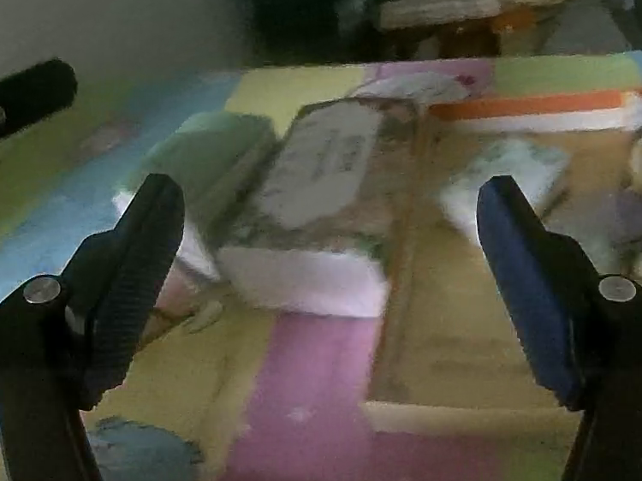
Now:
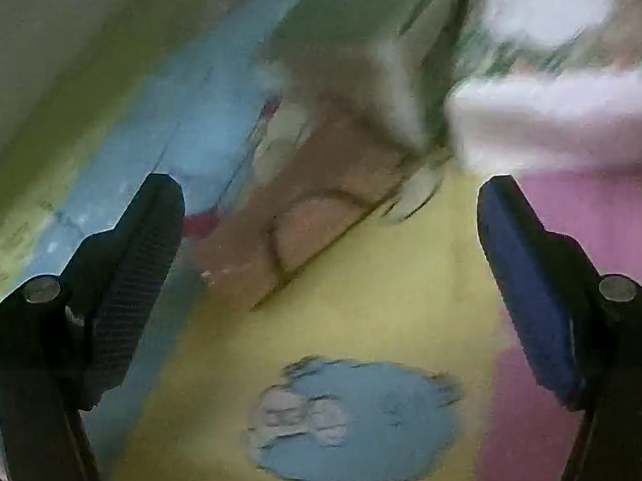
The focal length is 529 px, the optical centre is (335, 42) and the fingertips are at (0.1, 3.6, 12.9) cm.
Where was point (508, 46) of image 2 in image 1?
[260, 224]
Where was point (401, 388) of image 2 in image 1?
[165, 447]
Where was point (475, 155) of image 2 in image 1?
[246, 295]
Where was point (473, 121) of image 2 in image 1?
[236, 272]
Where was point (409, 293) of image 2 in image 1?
[187, 385]
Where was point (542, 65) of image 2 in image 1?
[279, 242]
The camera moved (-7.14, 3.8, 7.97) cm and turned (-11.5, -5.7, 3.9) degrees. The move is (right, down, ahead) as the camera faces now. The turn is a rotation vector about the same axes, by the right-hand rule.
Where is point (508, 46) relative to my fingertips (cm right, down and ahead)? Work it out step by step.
In image 1: (260, 224)
Lens distortion: small
With the camera's turn undone = (260, 224) rotated by (11.5, 5.7, -3.9) degrees = (324, 113)
Disparity in x = 324 - 508 = -184 px
Pixels from centre = 324 - 335 = -11 px
Depth = (focal length * move right - pixels from centre * move ahead) / disparity = (529 * (-7.14) - (-11) * 7.97) / (-184) = (-3777.06 - (-87.67)) / (-184) = -3689.39 / (-184) = 20.1 cm
Right of the camera: about 6.8 cm
Down from the camera: about 0.1 cm
Offset = (right, down, depth) - fingertips = (6.8, 0.1, 20.1) - (0.1, 3.6, 12.9) = (6.7, -3.5, 7.2) cm
Between the fingers? no
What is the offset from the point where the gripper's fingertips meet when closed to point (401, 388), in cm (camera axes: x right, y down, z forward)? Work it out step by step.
In image 1: (165, 447)
Lens distortion: too large to triangulate
Depth by eye: about 15.4 cm
Right of the camera: about 2.3 cm
Down from the camera: about 12.0 cm
Offset = (right, down, depth) - fingertips = (2.3, 12.0, 15.4) - (0.1, 3.6, 12.9) = (2.2, 8.4, 2.5) cm
Between the fingers? no
